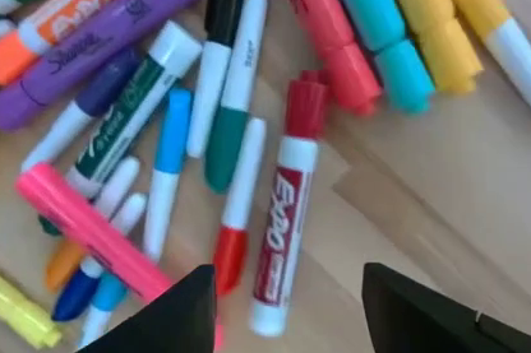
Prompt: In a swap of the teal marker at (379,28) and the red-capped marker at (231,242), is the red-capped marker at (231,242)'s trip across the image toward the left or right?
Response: right

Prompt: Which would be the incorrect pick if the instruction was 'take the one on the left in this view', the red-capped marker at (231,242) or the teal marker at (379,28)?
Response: the teal marker

